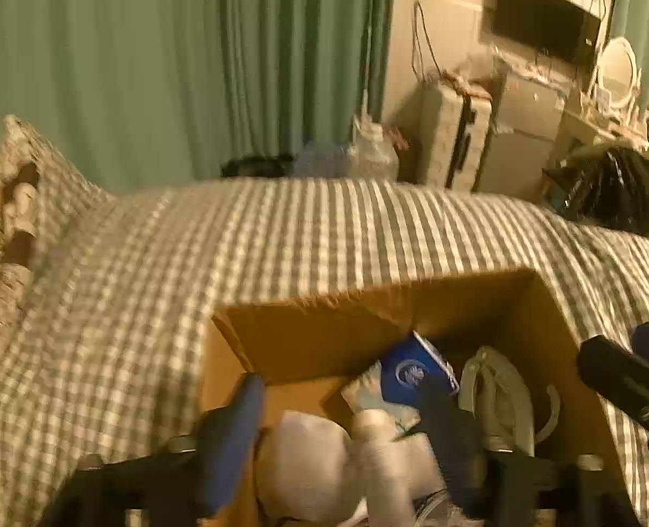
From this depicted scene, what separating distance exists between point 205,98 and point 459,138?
1.29 meters

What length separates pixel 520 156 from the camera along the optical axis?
1.50 m

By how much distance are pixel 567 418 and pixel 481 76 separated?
184.7 cm

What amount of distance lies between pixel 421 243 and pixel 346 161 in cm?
112.6

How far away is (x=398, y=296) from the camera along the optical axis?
0.20 metres

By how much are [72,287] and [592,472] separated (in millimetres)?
462

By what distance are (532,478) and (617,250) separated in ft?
1.83

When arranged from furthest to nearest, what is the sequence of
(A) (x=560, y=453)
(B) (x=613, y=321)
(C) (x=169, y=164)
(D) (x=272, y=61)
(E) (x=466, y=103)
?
(D) (x=272, y=61) > (E) (x=466, y=103) > (C) (x=169, y=164) > (B) (x=613, y=321) > (A) (x=560, y=453)

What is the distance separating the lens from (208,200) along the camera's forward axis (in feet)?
1.46

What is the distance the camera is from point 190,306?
0.993 feet

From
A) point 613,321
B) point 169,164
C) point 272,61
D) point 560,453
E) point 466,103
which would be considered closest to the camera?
point 560,453

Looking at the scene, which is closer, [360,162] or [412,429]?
[412,429]

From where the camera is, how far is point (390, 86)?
173.7 cm

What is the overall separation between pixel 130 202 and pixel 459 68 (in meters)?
1.86

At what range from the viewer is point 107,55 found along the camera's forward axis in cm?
67.8

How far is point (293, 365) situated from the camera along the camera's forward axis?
0.771 ft

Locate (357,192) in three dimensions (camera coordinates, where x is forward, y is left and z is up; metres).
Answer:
(0.444, -0.044, 0.097)

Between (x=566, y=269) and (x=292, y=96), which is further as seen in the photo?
(x=292, y=96)

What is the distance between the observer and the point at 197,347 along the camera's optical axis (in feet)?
0.90

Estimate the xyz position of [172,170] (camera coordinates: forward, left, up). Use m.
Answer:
(1.228, 0.621, 0.391)

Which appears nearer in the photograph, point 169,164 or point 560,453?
point 560,453

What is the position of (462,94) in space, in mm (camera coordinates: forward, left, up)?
(1343, -641, 827)

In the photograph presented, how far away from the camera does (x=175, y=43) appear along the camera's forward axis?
105.4 cm
